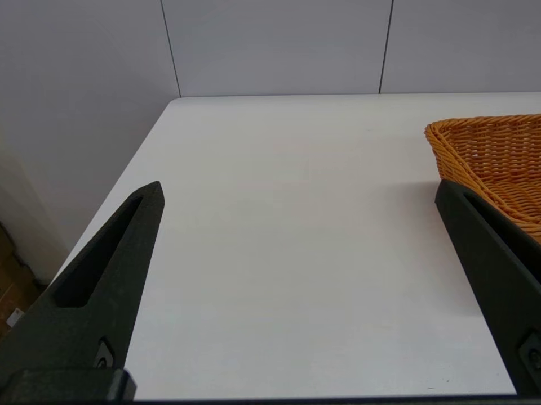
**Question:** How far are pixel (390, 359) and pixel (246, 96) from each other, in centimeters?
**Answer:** about 56.3 centimeters

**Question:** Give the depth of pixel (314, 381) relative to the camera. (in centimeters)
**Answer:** about 28.5 centimeters

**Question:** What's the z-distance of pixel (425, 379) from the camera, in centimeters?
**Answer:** about 28.2 centimeters

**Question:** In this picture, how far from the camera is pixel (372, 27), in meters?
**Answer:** about 0.640 meters

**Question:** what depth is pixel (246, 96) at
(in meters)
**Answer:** about 0.720 meters

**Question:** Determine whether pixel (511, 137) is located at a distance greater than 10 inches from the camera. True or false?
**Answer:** true

